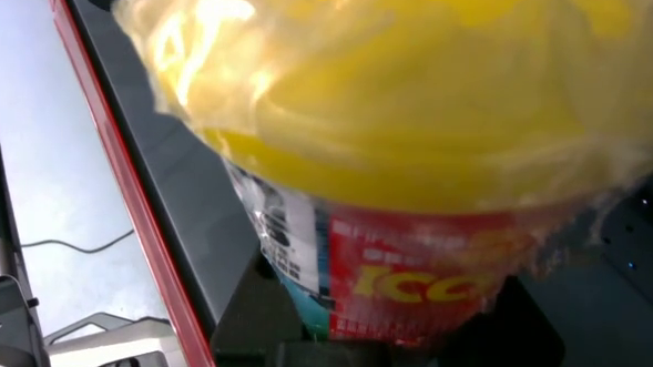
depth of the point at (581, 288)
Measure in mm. 288
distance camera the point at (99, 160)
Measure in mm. 1260
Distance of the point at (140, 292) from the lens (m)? 1.083
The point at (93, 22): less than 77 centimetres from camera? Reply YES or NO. YES
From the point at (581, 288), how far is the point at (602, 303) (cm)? 1.9
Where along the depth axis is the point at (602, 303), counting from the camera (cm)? 28.5
